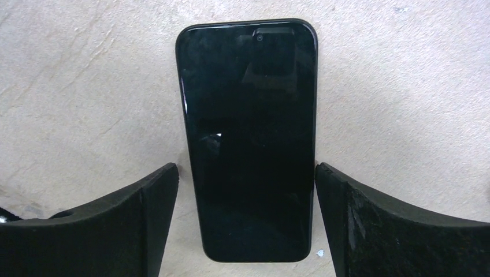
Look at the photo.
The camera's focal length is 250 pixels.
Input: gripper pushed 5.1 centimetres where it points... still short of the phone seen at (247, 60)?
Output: nope
